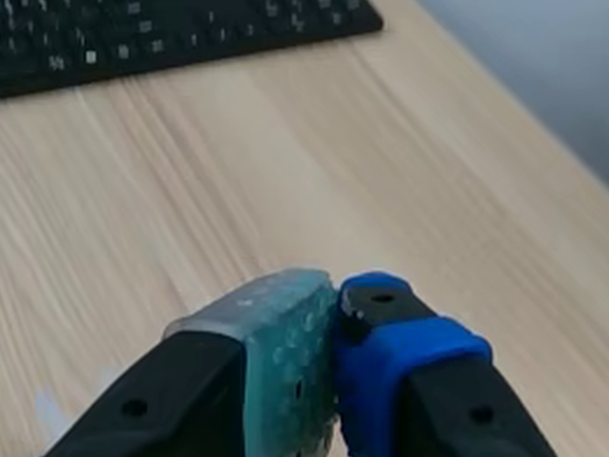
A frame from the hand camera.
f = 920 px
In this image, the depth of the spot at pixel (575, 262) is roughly 0.468 meters.
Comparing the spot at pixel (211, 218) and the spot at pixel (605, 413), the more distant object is the spot at pixel (211, 218).
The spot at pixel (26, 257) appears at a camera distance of 0.445 meters.
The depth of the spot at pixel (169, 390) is 0.095 meters.
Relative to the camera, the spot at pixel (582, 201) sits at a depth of 0.504 meters.
